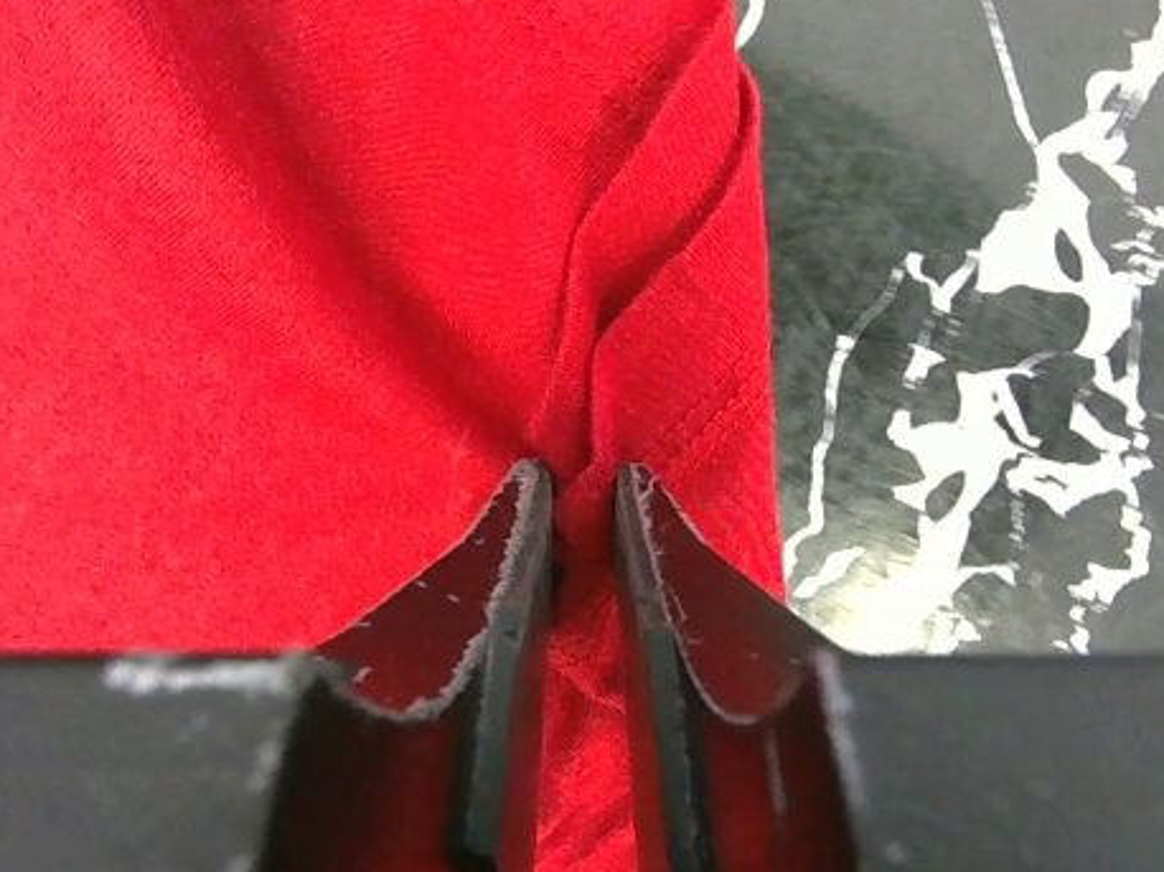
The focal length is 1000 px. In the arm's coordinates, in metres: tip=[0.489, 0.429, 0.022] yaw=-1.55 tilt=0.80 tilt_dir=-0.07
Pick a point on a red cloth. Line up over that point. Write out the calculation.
Red cloth: pixel (308, 184)
Going straight down, the gripper lands at: (580, 489)
Offset right in the image ≈ -0.039 m
Offset up in the image ≈ 0.046 m
Image right, in the arm's axes = (cos(yaw), sin(yaw)) = (cos(-1.55), sin(-1.55)) = (0.021, -1.000)
Image up, in the arm's axes = (-sin(yaw), cos(yaw)) = (1.000, 0.021)
Move = offset right × image right + offset up × image up = -0.039 × (0.021, -1.000) + 0.046 × (1.000, 0.021) = (0.045, 0.040) m
Target = tip + move = (0.489, 0.429) + (0.045, 0.040) = (0.534, 0.469) m
Length of the move = √(0.045² + 0.040²) = 0.060 m
Lined up before moving (within 0.02 m)? 0.060 ≥ 0.02, so no
